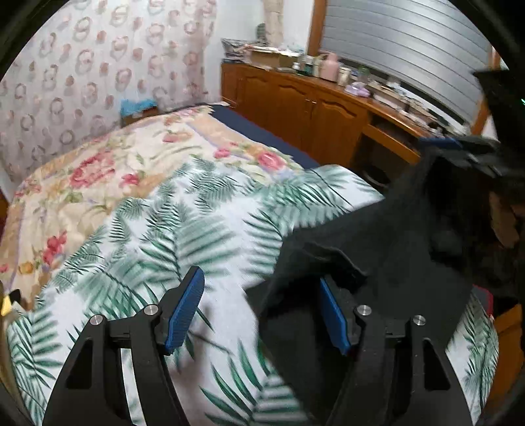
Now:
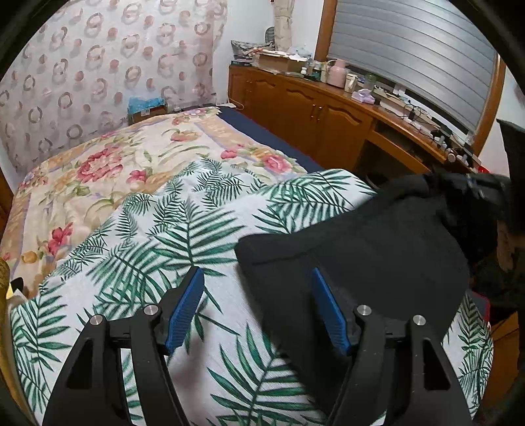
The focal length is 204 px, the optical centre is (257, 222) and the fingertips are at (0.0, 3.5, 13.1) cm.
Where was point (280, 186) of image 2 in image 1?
[273, 187]
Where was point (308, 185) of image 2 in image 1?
[303, 185]
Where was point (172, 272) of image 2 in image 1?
[159, 287]
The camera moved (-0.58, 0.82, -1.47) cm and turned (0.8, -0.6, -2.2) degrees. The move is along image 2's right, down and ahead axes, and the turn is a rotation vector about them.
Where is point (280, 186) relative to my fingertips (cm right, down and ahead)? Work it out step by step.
Same point in image 1: (273, 187)
Lens distortion: small
Without the rotation = (273, 187) rotated by (-0.8, 0.6, 2.2) degrees = (276, 191)
Parallax in y = 191 - 186 = 5 px, too small to triangulate
Depth by eye ≈ 24.6 cm
Right of the camera ≈ 2.8 cm
Down from the camera ≈ -4.5 cm
Offset = (right, down, depth) - fingertips = (2.8, -4.5, 24.6) - (0.0, 3.5, 13.1) = (2.8, -8.0, 11.5) cm
Between the fingers? no
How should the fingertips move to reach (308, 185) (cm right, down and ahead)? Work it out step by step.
Same point in image 1: (303, 185)
Lens distortion: small
Without the rotation = (303, 185) rotated by (-0.8, 0.6, 2.2) degrees = (306, 190)
Parallax in y = 190 - 185 = 5 px, too small to triangulate
Depth by eye ≈ 25.2 cm
Right of the camera ≈ 6.6 cm
Down from the camera ≈ -4.8 cm
Offset = (right, down, depth) - fingertips = (6.6, -4.8, 25.2) - (0.0, 3.5, 13.1) = (6.6, -8.3, 12.1) cm
Between the fingers? no
